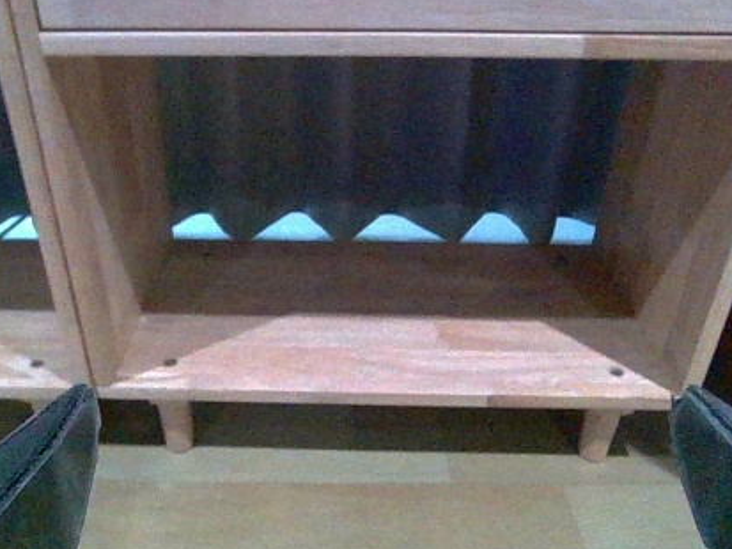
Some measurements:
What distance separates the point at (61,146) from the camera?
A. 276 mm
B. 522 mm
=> B
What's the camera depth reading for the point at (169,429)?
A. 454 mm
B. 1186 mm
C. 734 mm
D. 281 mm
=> C
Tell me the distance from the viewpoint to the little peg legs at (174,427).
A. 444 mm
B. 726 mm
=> B
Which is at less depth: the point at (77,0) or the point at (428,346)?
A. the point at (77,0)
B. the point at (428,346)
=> A
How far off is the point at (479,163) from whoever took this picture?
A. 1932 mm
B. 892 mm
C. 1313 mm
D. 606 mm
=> B
